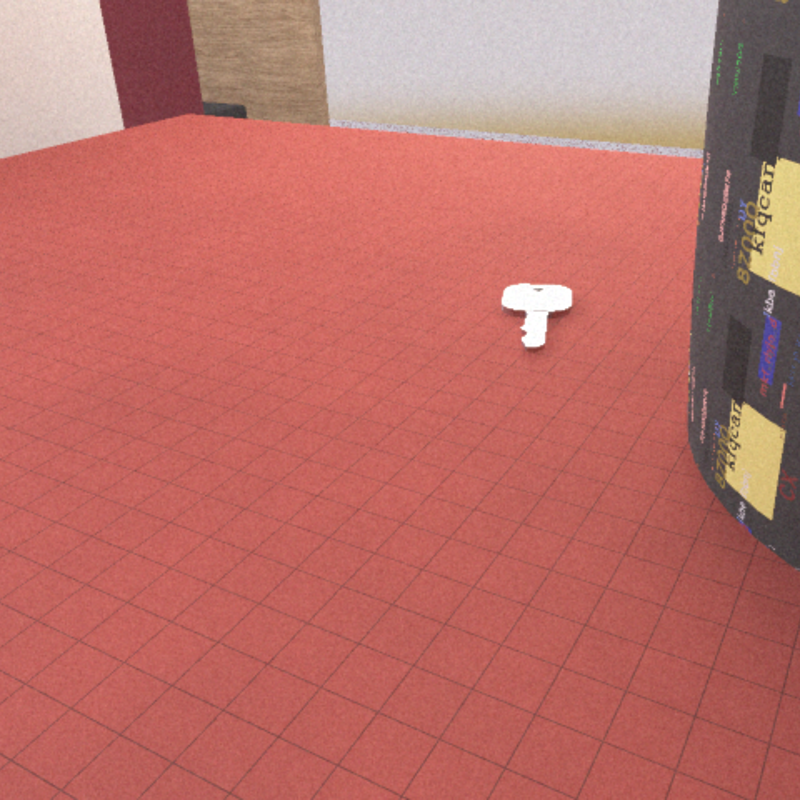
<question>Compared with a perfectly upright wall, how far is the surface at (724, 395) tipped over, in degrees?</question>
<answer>4</answer>
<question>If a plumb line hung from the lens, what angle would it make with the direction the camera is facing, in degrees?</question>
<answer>62</answer>
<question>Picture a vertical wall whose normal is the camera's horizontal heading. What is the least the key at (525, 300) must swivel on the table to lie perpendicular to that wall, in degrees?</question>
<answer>13</answer>
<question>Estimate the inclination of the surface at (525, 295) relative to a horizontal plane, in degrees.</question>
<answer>1</answer>
